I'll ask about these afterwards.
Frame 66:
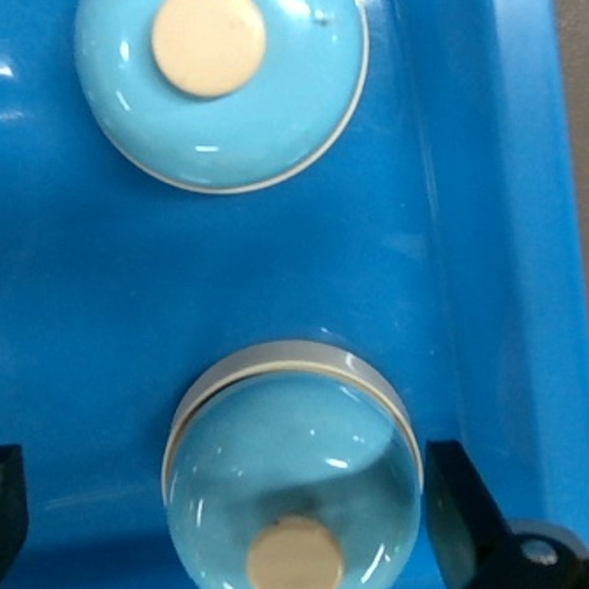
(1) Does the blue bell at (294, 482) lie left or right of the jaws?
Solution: Right
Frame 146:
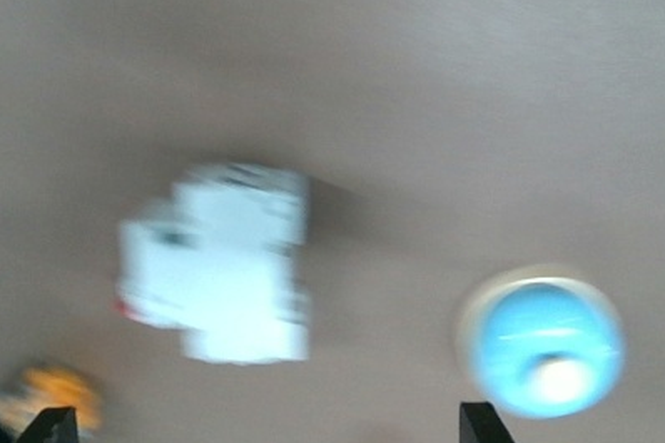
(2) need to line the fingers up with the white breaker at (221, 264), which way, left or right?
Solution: Left
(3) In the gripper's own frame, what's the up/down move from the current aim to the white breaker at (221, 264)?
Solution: Up 14 mm
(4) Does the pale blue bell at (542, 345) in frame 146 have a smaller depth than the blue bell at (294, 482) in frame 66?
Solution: No
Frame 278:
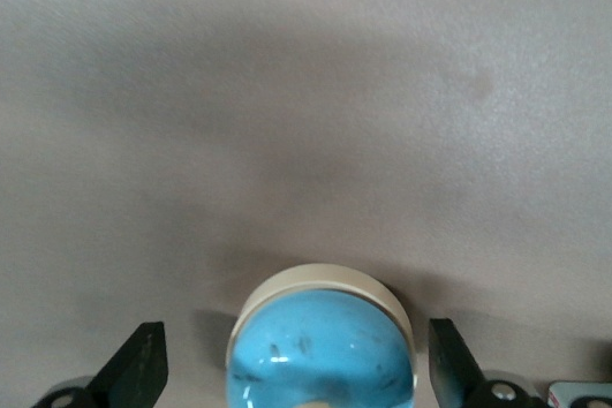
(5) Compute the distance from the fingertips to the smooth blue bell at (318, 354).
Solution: 42 mm
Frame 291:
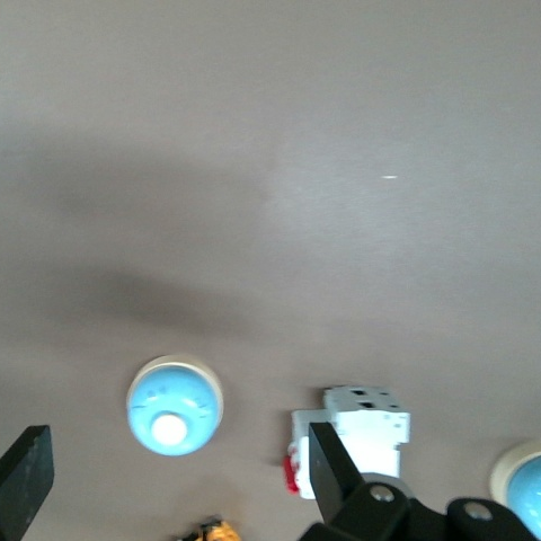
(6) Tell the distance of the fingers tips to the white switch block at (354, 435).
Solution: 151 mm
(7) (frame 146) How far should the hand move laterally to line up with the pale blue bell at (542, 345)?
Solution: Right 106 mm
